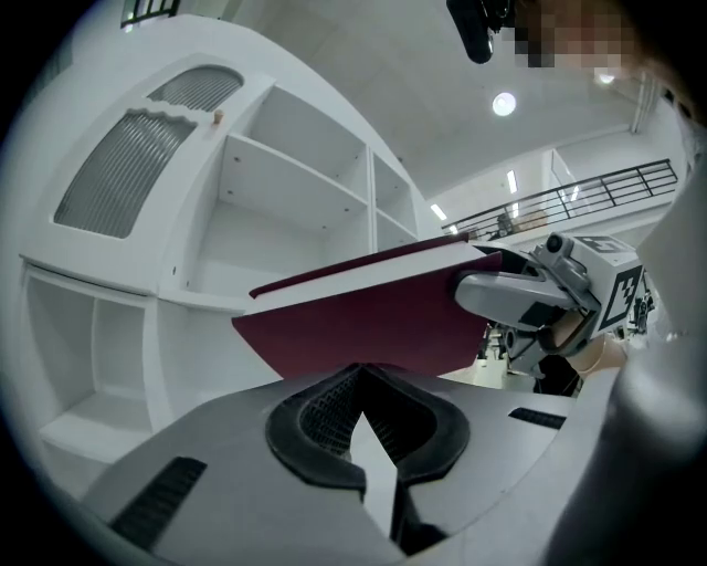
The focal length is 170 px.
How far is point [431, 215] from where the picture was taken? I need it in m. Around 1.587 m.
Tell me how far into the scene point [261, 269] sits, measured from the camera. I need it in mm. Maybe 452 mm.
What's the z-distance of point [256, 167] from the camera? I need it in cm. Depth: 30.4 cm.
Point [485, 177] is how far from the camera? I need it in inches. Roughly 134.4 in.
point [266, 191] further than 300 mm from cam Yes.
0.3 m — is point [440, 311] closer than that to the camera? Yes.
